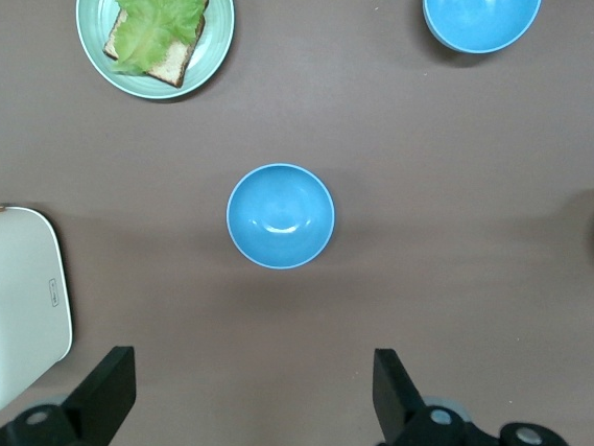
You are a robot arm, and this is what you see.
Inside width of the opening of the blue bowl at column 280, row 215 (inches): 4.9
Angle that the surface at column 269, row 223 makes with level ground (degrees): 8
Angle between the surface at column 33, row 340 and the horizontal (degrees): 89
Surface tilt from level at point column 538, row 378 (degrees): 0
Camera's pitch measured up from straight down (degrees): 11
